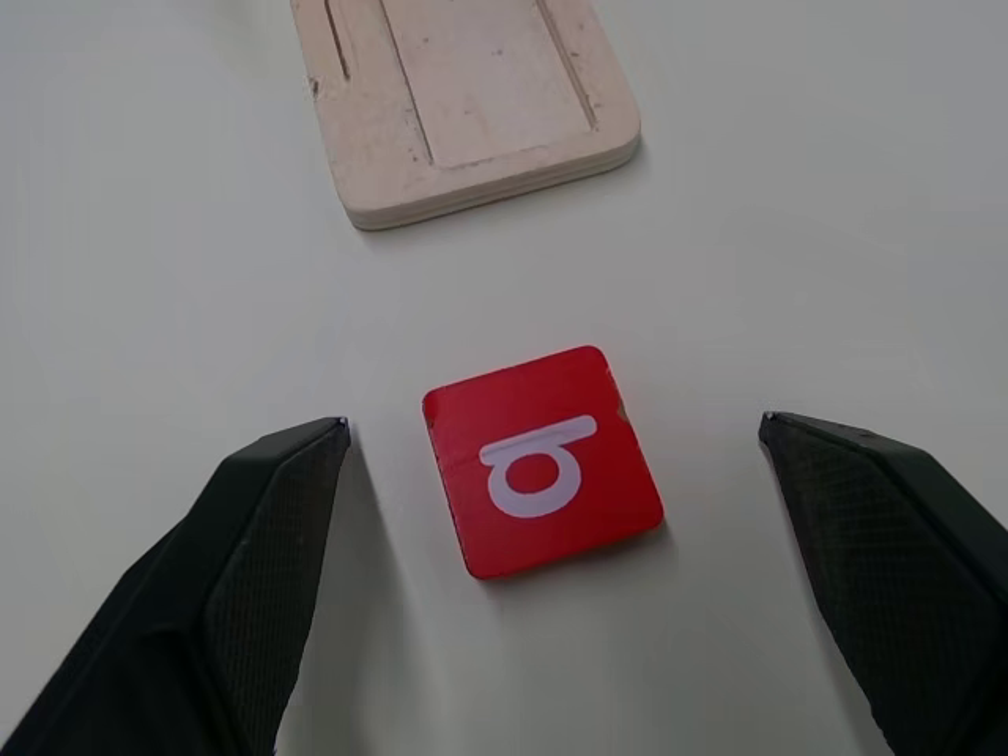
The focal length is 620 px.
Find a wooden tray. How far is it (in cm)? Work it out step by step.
Location: (457, 103)
Edges: (320, 119), (610, 49)
Size in pixels = √((610 - 320)² + (119 - 49)²) = 298 px
Real size ≈ 5.9 cm
Distance = focal length · real size / size in pixels = 620 · 5.9 / 298 = 12.3 cm
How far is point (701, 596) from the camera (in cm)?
9.3
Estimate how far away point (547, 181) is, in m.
0.120
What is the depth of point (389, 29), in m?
0.128
